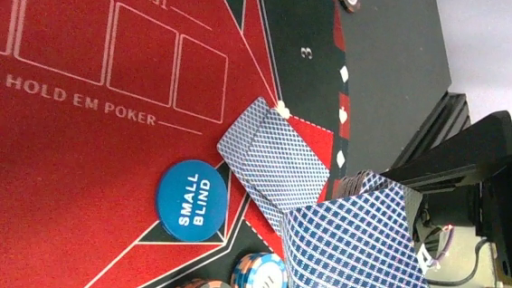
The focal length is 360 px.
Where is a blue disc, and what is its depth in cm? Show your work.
Location: (192, 192)
Edge pixels: (191, 160), (191, 242)
Size in the image = 242 - 160 = 82 px
True size ≈ 4.8 cm
Depth = focal length * true size / size in the image = 360 * 4.8 / 82 = 21.1 cm
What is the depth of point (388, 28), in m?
0.427
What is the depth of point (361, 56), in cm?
37.4
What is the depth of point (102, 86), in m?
0.174
